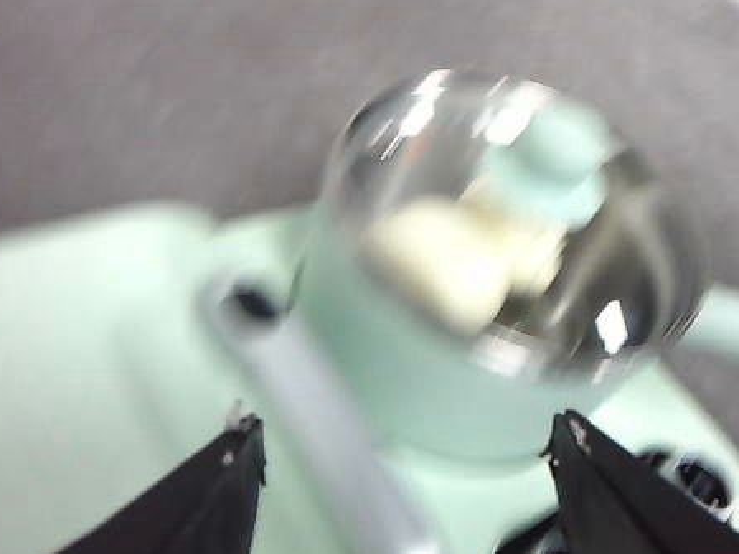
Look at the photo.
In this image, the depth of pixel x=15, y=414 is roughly 25.9 cm.
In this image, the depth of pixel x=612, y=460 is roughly 10.0 cm.
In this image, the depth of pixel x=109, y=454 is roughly 25.8 cm.
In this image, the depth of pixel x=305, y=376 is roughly 24.7 cm.
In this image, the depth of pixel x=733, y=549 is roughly 7.8 cm.
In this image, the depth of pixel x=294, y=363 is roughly 24.8 cm.
